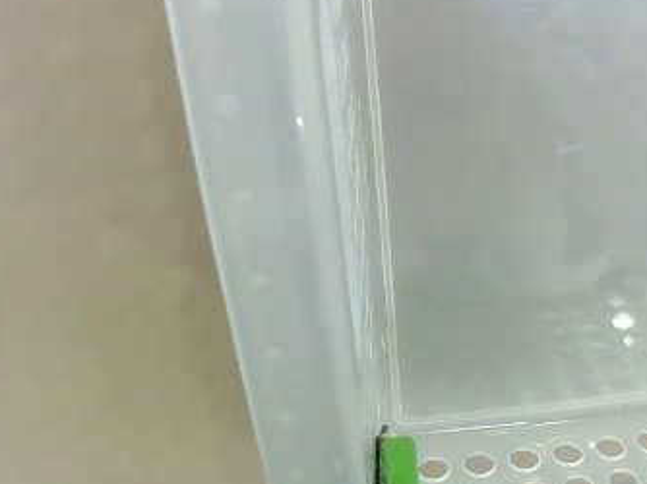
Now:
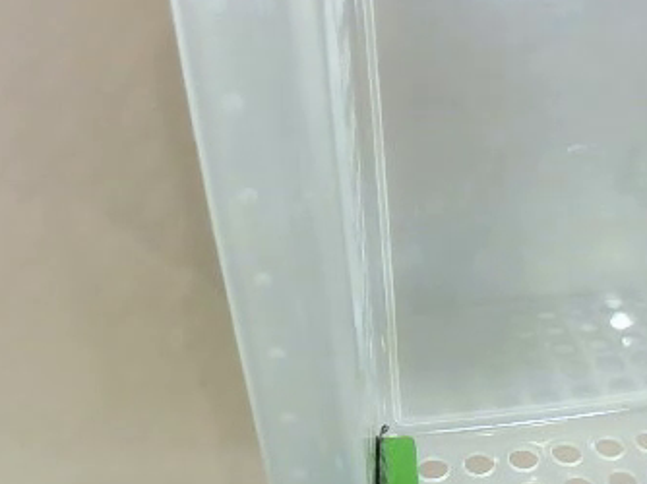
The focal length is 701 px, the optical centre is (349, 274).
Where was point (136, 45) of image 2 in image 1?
[134, 44]
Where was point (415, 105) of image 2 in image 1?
[413, 104]
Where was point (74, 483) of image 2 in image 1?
[74, 481]
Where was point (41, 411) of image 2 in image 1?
[41, 410]
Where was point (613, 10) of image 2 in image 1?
[612, 9]
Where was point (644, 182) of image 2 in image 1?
[643, 182]
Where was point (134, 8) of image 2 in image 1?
[132, 8]
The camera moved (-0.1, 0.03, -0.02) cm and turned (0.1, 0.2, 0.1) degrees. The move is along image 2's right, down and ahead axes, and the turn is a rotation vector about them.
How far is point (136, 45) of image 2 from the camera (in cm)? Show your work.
Match in image 1: (134, 44)
Lens distortion: too large to triangulate
Depth ≈ 14.2 cm
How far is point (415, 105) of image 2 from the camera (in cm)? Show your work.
Match in image 1: (413, 104)
Lens distortion: small
Without the rotation = (413, 104) rotated by (-0.1, -0.2, -0.1) degrees = (410, 105)
Shift in x = 410 - 415 = -5 px, too small to triangulate
Depth ≈ 15.1 cm
